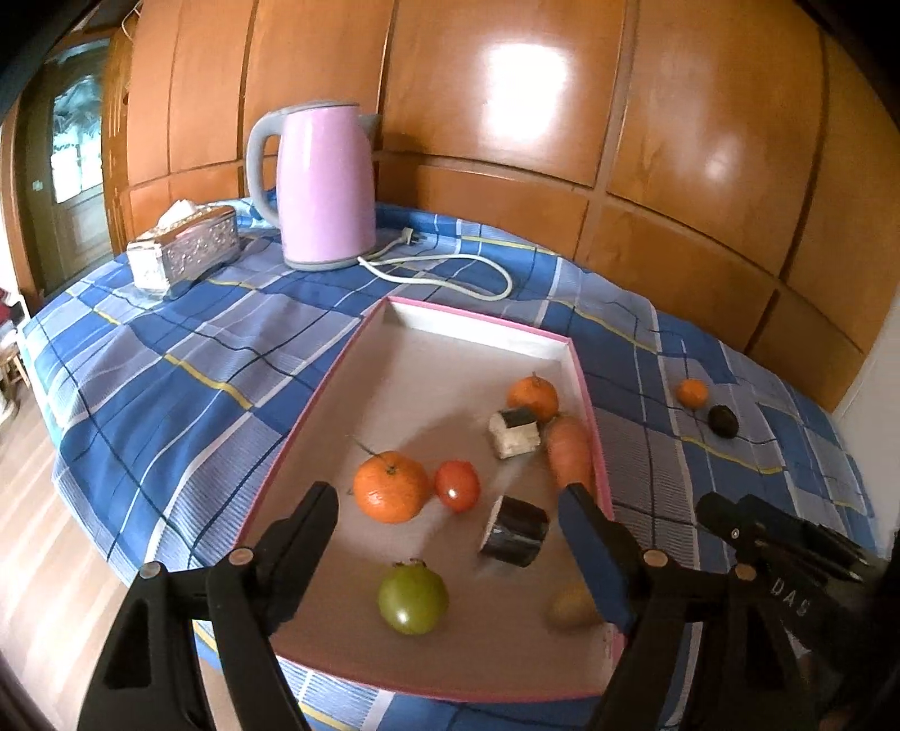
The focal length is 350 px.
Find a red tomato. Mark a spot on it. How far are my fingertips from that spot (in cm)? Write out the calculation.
Where the fingertips would meet: at (445, 482), depth ~ 13.1 cm
Red tomato: at (457, 486), depth ~ 18.1 cm
Forward = object depth - fingertip depth = 18.1 - 13.1 = 5.0 cm
Right of the fingertips ~ 0.6 cm
Down from the fingertips ~ 1.6 cm
Distance = sqrt(forward**2 + right**2 + down**2) = sqrt(5.0**2 + 0.6**2 + 1.6**2) = 5.3 cm
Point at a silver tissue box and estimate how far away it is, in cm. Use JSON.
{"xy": [183, 250], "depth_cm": 34.9}
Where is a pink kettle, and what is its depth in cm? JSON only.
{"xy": [323, 185], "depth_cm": 36.5}
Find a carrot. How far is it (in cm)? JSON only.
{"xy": [569, 450], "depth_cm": 21.0}
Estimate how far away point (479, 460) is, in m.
0.225
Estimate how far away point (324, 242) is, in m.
0.411
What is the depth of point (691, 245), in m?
0.420
